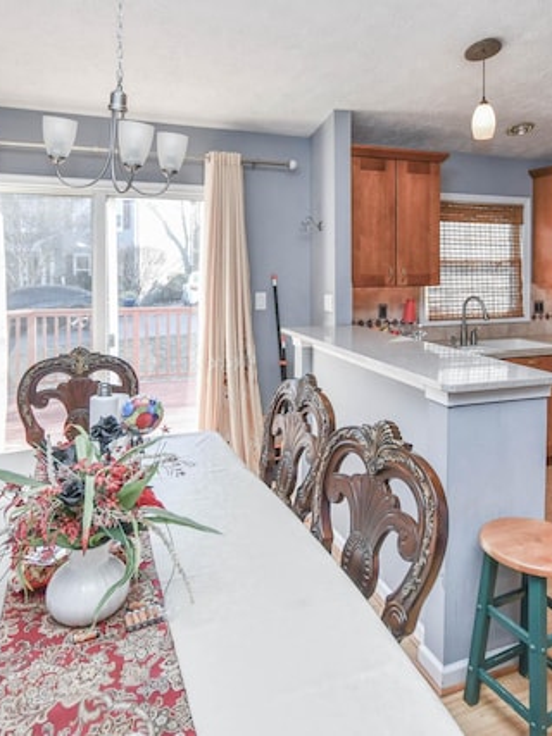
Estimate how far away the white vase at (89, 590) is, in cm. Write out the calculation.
Edges: (46, 587), (130, 587)
Physical size: about 15.5 cm
Size in pixels = 130 - 46 = 84 px
Focal length: about 610 px
Distance from the camera = focal length * physical size / size in pixels = 610 * 15.5 / 84 = 112.6 cm
